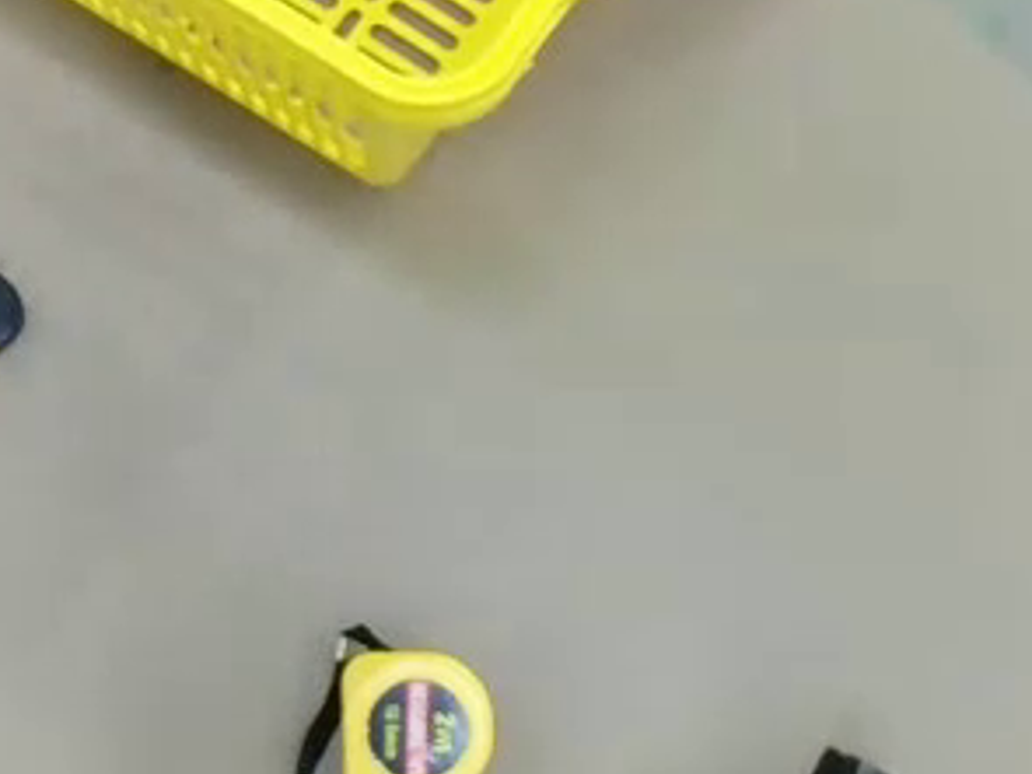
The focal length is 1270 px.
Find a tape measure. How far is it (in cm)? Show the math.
Position in the image: (418, 723)
Edge pixels: (323, 703), (488, 762)
Apparent size = √((488 - 323)² + (762 - 703)²) = 175 px
True size ≈ 6.8 cm
Depth = focal length · true size / apparent size = 1270 · 6.8 / 175 = 49.3 cm
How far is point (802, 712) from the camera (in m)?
0.530
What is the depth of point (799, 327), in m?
0.546
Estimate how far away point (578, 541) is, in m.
0.516
